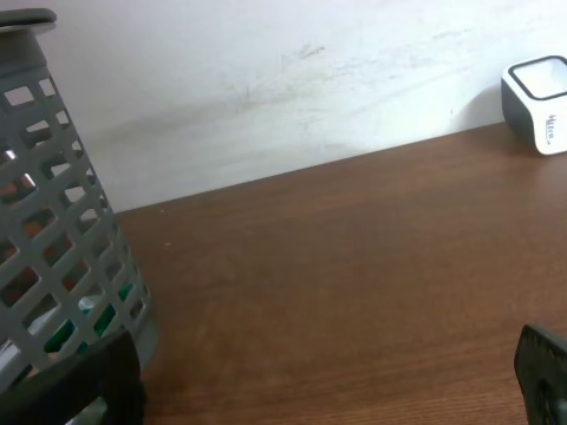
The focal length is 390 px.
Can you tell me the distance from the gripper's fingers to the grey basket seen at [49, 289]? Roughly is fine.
roughly 9in
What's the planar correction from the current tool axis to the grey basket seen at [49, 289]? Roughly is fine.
left: 7in, down: 3in
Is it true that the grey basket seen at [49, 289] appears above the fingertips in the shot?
yes
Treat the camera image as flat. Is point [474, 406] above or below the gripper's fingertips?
below
